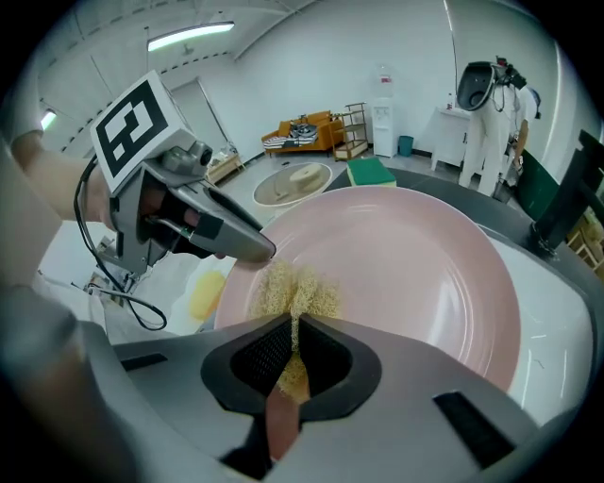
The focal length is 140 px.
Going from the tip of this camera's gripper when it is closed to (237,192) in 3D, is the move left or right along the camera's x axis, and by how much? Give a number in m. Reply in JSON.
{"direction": "left", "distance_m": 1.066}

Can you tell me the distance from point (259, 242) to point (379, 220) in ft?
0.40

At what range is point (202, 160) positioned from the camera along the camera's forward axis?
10.7 cm

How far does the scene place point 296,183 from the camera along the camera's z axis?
0.77 m

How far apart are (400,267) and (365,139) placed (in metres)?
2.58

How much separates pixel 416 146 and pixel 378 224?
2.58m

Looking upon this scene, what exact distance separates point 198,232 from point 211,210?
0.062 feet

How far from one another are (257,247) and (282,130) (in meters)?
3.31

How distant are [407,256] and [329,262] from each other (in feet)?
0.25

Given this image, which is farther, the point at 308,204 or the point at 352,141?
the point at 352,141

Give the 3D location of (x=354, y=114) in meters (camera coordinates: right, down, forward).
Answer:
(0.808, -1.992, 1.701)

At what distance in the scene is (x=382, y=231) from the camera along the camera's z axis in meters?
0.13

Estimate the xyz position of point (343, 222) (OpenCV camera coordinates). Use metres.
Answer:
(0.044, -0.022, 0.147)

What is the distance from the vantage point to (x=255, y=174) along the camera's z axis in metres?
2.48

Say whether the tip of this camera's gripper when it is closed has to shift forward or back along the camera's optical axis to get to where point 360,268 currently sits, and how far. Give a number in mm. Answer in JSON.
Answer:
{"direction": "forward", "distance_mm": 21}

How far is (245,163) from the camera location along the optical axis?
3.02m

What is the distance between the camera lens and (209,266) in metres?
1.00

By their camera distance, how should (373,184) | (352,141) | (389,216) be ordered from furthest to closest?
1. (352,141)
2. (373,184)
3. (389,216)

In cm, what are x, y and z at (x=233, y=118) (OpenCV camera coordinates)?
(-148.6, -268.2, 231.6)

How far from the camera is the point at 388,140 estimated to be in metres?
1.52

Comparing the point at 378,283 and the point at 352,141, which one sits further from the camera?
the point at 352,141

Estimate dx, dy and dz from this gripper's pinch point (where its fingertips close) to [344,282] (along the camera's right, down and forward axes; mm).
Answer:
(45, -17, 16)

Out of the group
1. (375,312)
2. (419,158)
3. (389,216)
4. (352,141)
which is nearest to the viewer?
(375,312)

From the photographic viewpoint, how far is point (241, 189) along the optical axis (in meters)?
2.22

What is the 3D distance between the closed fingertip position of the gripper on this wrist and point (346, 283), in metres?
0.05

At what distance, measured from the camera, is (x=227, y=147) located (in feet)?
8.45

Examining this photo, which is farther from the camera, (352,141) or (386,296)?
(352,141)
